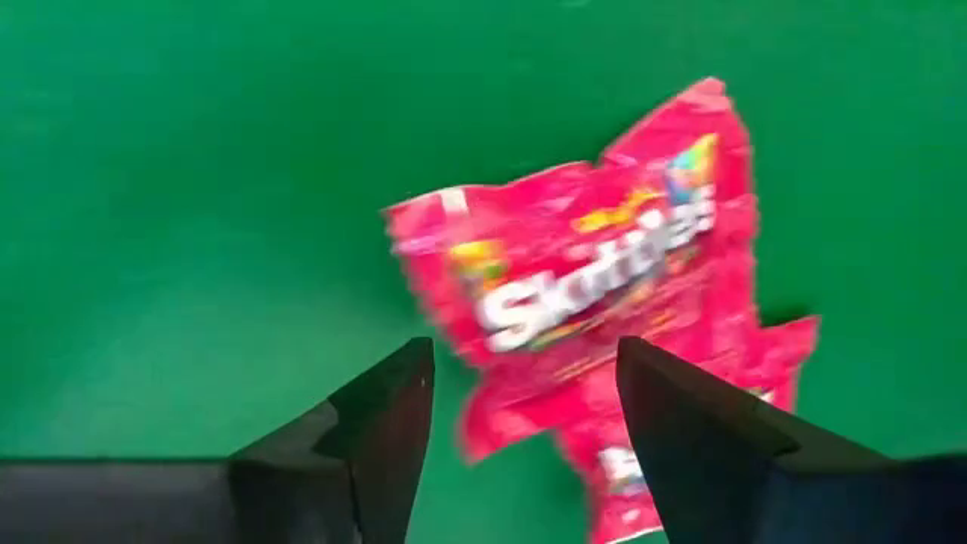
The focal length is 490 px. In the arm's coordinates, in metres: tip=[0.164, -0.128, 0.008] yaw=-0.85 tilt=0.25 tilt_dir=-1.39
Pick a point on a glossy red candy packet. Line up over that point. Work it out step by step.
Glossy red candy packet: at (590, 287)
Where the gripper would land: (532, 361)
Error right in the image ≈ 0.010 m
Error up in the image ≈ 0.019 m
Image right, in the arm's axes = (cos(yaw), sin(yaw)) = (cos(-0.85), sin(-0.85)) = (0.660, -0.751)
Image up, in the arm's axes = (-sin(yaw), cos(yaw)) = (0.751, 0.660)
Move = error right × image right + error up × image up = 0.010 × (0.660, -0.751) + 0.019 × (0.751, 0.660) = (0.021, 0.005) m
Goal = tip + move = (0.164, -0.128) + (0.021, 0.005) = (0.185, -0.123) m
Length of the move = √(0.021² + 0.005²) = 0.022 m
Lined up already (within 0.02 m)? 0.022 ≥ 0.02, so no
